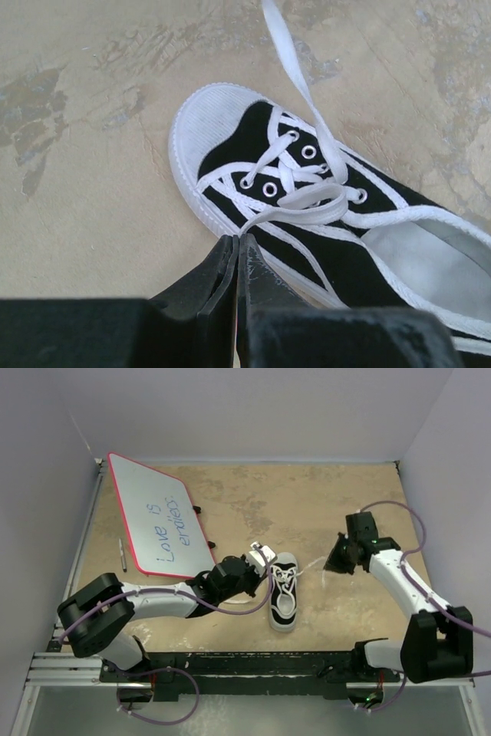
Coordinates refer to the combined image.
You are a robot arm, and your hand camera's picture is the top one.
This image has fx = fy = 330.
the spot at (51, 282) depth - 22.8 cm.
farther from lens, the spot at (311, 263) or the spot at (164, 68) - The spot at (164, 68).
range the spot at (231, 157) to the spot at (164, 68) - 13.0 cm.
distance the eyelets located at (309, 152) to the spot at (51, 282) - 19.4 cm.
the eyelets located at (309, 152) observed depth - 19.5 cm.
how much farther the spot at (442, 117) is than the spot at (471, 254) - 8.3 cm.
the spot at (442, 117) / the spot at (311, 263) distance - 17.5 cm.
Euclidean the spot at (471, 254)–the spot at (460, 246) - 0.7 cm.
